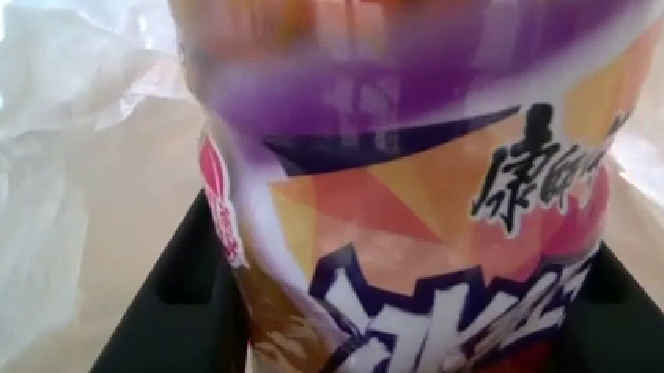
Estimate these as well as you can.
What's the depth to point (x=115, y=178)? 7 in.
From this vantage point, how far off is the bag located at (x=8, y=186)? 6 in.
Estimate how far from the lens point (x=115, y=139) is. 7 in.
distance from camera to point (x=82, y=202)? 6 in.
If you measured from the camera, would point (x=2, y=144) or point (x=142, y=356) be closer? Point (x=142, y=356).
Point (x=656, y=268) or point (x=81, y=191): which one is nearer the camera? Point (x=81, y=191).
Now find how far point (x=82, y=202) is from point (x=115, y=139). 1 in.
